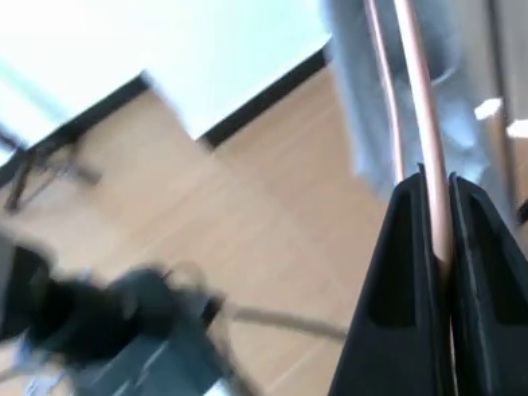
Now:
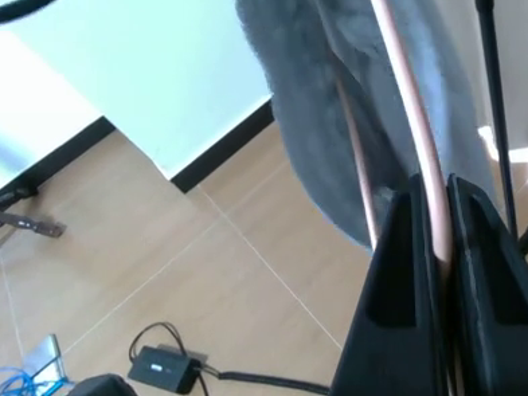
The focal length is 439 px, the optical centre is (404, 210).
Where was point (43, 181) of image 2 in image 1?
[83, 133]
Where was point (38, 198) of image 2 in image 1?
[77, 148]
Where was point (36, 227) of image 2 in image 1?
[75, 175]
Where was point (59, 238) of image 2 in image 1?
[95, 185]
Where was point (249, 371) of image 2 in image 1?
[262, 312]
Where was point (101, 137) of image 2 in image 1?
[137, 93]
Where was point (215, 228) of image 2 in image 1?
[239, 184]
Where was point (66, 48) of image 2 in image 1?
[111, 5]
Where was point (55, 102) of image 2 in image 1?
[97, 58]
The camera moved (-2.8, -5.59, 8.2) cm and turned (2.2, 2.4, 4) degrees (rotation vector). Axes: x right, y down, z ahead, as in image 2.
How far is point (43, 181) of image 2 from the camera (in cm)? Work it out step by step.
Match in image 1: (83, 133)
Lens distortion: small
Corrected for the turn = (83, 133) rotated by (-2.2, -2.4, -4) degrees = (51, 172)
Shift in y = 172 - 181 = -9 px, too small to triangulate
Estimated depth ≈ 202.7 cm
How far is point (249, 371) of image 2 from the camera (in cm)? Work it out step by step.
Match in image 1: (262, 312)
Lens distortion: small
Corrected for the turn = (262, 312) rotated by (-2.2, -2.4, -4) degrees = (248, 342)
Shift in y = 342 - 371 = -29 px
Pixels from centre = 342 - 210 = 132 px
Depth = (focal length · move down - pixels from centre · move ahead) / shift = (439 · (-5.59) - 132 · 8.2) / (-29) = (-2454.01 - 1082.4) / (-29) = -3536.41 / (-29) = 121.9 cm
